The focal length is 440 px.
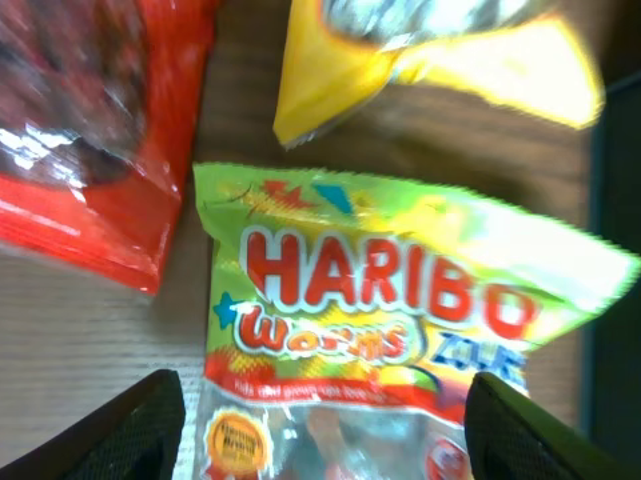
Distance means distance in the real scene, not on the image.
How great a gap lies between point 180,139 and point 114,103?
24mm

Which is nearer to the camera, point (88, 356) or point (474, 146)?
point (88, 356)

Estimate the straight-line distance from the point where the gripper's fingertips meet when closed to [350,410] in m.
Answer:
0.06

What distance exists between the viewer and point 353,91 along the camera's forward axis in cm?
13.8

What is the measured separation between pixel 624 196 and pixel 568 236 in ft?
0.18

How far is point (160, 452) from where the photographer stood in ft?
0.28

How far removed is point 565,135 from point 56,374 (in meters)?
0.23

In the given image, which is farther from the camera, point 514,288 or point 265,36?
point 265,36

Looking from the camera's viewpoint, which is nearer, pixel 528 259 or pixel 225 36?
pixel 528 259

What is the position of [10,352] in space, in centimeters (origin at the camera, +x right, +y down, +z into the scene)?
(-10.9, 4.0, 15.1)

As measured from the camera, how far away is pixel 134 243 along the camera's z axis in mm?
143

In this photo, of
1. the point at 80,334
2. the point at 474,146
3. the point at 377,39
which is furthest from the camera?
the point at 474,146

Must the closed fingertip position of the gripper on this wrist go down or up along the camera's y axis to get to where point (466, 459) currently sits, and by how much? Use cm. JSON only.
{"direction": "down", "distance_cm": 4.3}

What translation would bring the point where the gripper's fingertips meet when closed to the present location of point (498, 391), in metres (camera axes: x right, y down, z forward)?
(0.035, -0.005, -0.014)

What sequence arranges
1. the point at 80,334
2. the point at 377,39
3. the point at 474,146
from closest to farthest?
the point at 377,39 < the point at 80,334 < the point at 474,146

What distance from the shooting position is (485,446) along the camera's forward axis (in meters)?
0.09

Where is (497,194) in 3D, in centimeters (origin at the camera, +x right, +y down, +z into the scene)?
(7.5, -1.9, 18.3)

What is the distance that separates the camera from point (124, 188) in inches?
5.43

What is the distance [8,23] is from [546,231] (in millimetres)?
168

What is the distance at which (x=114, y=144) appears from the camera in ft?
0.44

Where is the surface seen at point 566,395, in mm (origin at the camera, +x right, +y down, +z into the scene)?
(108, 68, 188)

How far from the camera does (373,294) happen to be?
14.4cm

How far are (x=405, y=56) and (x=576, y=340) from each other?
14.4 centimetres

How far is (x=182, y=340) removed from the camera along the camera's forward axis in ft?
0.53

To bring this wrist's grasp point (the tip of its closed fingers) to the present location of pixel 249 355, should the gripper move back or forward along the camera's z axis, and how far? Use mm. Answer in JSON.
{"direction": "forward", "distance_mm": 50}

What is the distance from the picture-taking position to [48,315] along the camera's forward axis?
0.15 metres

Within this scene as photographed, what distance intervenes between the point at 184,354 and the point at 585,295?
14.3 cm
